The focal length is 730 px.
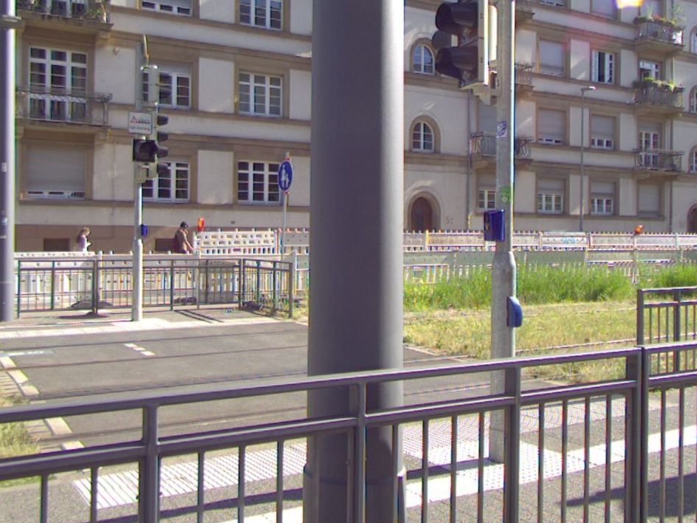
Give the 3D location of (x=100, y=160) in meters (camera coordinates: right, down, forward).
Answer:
(-8.28, -3.23, 23.85)

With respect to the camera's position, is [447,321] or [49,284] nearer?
[447,321]

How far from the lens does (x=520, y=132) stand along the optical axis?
3259 cm

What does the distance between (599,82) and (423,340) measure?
30.4 meters

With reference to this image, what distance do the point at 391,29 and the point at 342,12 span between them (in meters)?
0.20

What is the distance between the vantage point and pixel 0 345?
9.08m

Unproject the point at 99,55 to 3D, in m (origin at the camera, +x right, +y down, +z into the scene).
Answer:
(-8.30, -6.55, 23.59)

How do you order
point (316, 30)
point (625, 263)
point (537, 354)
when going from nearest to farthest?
point (316, 30) < point (537, 354) < point (625, 263)

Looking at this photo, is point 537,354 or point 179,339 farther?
point 179,339

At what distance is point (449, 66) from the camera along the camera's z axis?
4695 mm

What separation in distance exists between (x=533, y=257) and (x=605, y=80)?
69.9 ft

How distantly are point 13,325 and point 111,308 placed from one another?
236 centimetres

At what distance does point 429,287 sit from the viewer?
15.4 meters

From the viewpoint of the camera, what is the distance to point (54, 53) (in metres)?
23.1

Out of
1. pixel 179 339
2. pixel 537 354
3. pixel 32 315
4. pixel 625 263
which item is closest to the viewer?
pixel 537 354

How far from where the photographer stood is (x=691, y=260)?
18728mm

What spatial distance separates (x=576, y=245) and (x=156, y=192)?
14010 millimetres

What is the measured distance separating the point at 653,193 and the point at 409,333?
109 ft

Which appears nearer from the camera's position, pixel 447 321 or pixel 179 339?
pixel 179 339

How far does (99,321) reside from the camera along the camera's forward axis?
11.4 metres

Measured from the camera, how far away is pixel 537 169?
113ft

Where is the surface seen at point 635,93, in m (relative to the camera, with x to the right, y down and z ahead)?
(14.66, -8.28, 37.39)

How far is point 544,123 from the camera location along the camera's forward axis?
34764 mm
